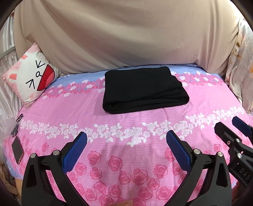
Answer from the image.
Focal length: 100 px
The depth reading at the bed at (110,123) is 28.7cm.
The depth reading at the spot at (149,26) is 31.2cm.
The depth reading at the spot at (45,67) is 44.9cm.
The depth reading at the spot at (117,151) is 22.2cm.
